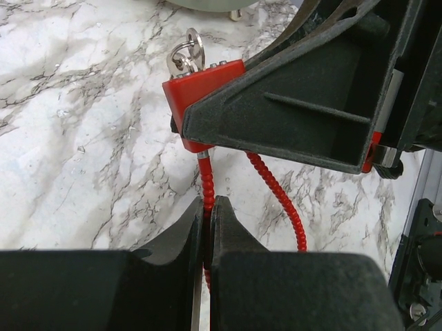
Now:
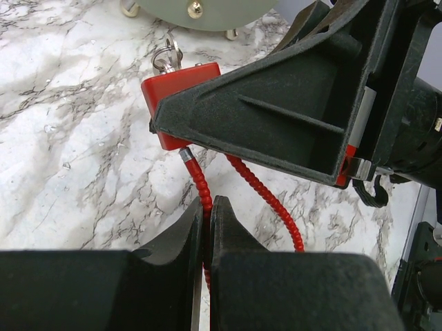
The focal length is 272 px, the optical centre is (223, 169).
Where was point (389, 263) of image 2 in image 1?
[391, 238]
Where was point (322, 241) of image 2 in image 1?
[327, 218]
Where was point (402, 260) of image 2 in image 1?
[403, 235]
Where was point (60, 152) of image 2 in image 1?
[74, 136]
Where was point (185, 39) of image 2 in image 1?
[189, 21]
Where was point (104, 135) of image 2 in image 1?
[115, 119]
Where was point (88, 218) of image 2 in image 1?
[105, 200]
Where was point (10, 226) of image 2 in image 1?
[32, 208]
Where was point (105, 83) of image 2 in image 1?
[113, 66]
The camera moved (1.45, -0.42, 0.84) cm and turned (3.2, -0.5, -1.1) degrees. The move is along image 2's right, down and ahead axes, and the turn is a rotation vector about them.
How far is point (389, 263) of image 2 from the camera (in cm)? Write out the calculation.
Same point in image 1: (391, 238)
Lens distortion: small
With the camera's turn undone = (391, 238) rotated by (-3.2, 0.5, 1.1) degrees = (396, 258)
Shift in x = 396 - 389 = 7 px, too small to triangulate
Estimated depth ~ 39.1 cm
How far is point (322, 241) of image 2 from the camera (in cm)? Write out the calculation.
Same point in image 1: (327, 218)
Lens distortion: small
With the camera's turn undone = (327, 218) rotated by (-3.2, 0.5, 1.1) degrees = (330, 236)
Shift in x = 330 - 322 = 8 px, too small to triangulate
Estimated depth ~ 36.0 cm
